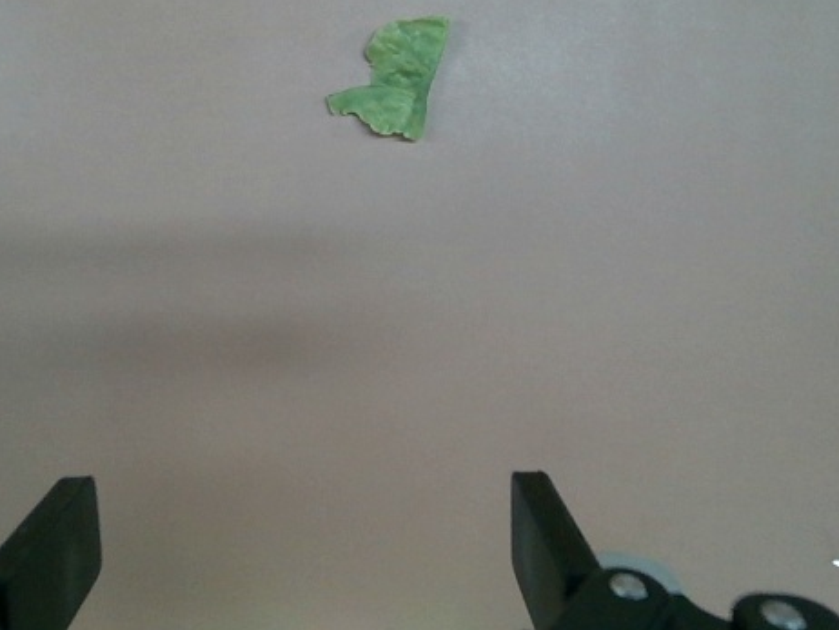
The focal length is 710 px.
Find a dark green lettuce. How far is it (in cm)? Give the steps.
Pixel: (394, 82)
Opposite edges: (370, 132), (400, 21)
Apparent span = √((400 - 370)² + (132 - 21)²) = 115 px
Actual span ≈ 9.8 cm
Depth = focal length × actual span / apparent span = 710 × 9.8 / 115 = 60.5 cm
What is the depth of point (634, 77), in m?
0.61
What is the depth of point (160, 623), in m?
0.70
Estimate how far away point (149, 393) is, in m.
0.67
